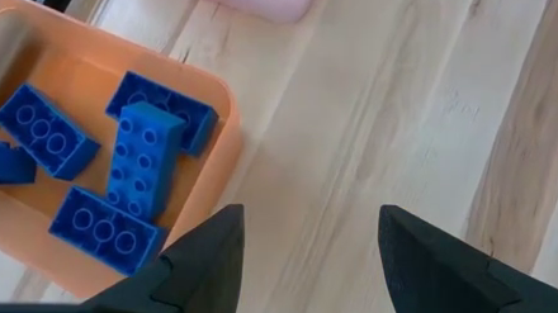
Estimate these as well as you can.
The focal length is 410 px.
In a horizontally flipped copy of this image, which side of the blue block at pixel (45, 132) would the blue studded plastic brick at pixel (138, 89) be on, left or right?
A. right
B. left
B.
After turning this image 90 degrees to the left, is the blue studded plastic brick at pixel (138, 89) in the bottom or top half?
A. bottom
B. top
A.
